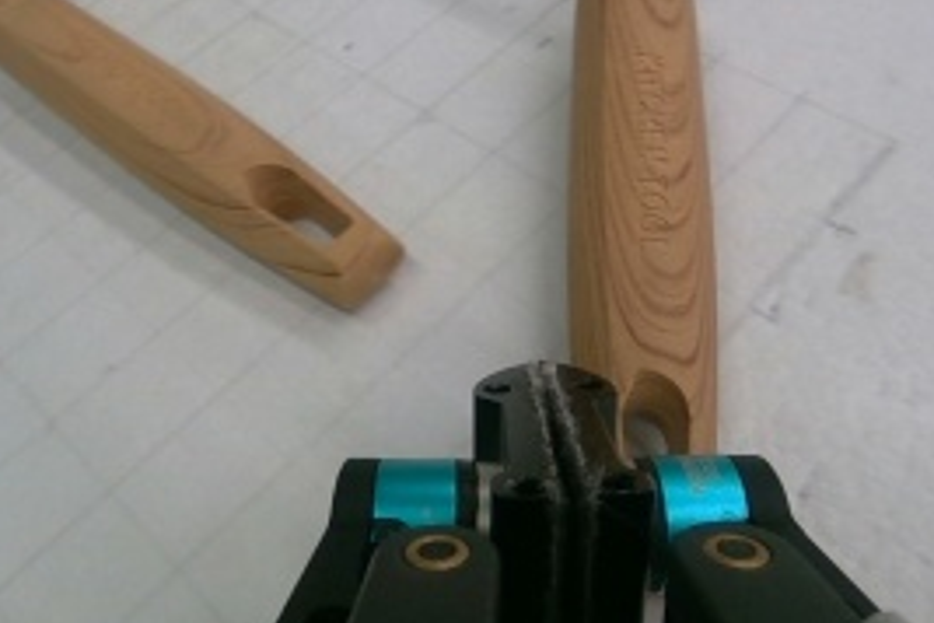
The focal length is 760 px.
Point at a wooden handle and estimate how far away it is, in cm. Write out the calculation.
Location: (187, 145)
Endpoints: (145, 178), (206, 93)
Apparent size = sqrt((206 - 145)**2 + (178 - 93)**2) = 105 px
Real size ~ 2.0 cm
Distance = focal length * real size / apparent size = 760 * 2.0 / 105 = 14.5 cm
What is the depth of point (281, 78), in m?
0.17
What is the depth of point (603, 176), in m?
0.13
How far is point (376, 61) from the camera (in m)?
0.17
